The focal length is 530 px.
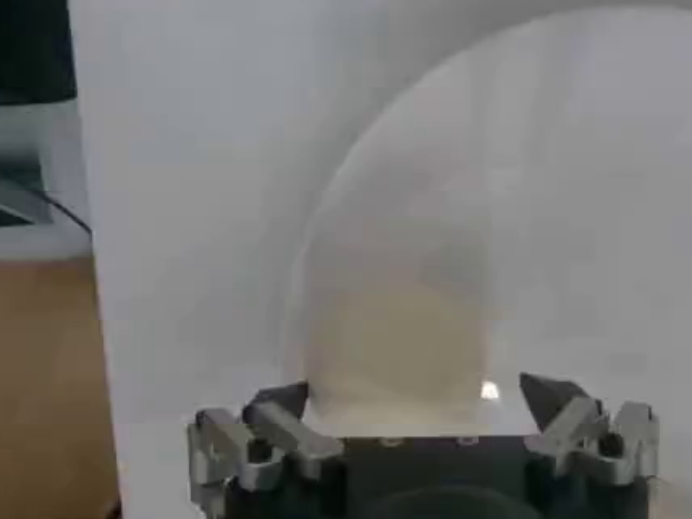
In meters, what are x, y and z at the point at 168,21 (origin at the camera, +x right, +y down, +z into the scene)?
(-0.084, -0.114, 0.260)

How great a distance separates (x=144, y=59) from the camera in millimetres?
261

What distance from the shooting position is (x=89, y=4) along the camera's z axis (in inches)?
10.36

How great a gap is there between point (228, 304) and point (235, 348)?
0.02 metres

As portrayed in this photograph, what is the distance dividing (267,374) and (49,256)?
2.314ft

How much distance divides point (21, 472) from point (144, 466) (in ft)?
3.27

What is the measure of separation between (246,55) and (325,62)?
3.8 cm

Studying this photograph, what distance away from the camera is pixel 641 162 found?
0.23 m

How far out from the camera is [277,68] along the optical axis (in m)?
0.26

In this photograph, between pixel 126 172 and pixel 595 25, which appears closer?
pixel 595 25

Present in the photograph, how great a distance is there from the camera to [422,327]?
0.814 ft

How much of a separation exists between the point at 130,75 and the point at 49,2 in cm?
61.3

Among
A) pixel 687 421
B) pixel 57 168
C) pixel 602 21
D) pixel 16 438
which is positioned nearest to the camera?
pixel 602 21

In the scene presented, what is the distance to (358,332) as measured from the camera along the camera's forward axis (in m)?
0.25

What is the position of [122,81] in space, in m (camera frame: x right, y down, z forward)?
(-0.107, -0.085, 0.263)

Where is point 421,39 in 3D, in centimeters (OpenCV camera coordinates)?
(3.6, -10.5, 25.0)

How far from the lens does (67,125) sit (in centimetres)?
76.8

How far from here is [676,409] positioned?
24.2 cm

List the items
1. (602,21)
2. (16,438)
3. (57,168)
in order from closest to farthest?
(602,21), (57,168), (16,438)

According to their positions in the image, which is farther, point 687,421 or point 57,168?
point 57,168

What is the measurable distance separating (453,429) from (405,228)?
10.0 centimetres

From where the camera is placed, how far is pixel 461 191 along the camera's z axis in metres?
0.24

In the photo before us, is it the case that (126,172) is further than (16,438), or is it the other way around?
(16,438)
